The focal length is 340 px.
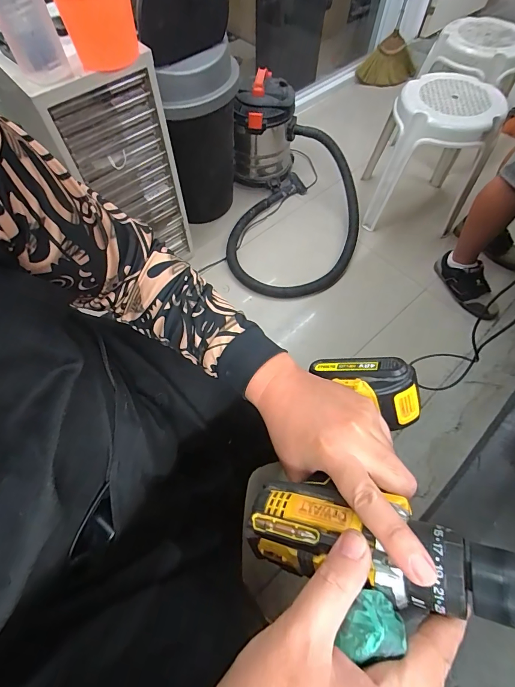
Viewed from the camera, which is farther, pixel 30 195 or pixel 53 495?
pixel 53 495

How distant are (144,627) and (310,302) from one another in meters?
1.052

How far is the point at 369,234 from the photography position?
1394 mm

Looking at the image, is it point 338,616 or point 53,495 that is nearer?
point 338,616

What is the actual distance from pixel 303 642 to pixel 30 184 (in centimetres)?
33.9

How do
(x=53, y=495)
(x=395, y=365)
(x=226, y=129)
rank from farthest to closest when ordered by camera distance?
(x=226, y=129) > (x=395, y=365) > (x=53, y=495)

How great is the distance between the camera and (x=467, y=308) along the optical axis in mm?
1214

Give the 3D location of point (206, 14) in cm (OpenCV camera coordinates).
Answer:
(-13.4, -86.3, 82.4)

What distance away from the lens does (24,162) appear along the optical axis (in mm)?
235

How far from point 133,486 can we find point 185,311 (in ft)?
0.651

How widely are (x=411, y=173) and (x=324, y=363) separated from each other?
1502mm

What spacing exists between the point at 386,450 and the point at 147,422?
10.61 inches

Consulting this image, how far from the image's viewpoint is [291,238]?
1.402 meters

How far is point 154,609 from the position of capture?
39.1 cm

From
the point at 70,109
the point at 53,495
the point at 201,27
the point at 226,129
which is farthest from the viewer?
the point at 226,129

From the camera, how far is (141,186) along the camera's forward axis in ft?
3.120

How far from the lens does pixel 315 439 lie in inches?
11.39

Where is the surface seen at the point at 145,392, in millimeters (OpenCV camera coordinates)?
(-150, 62, 457)

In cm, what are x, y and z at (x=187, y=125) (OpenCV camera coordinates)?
(-21.6, -67.4, 99.5)

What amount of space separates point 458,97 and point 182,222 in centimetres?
96.3

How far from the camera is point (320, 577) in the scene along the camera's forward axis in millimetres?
217

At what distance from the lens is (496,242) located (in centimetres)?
130.4

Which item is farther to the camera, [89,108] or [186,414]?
[89,108]
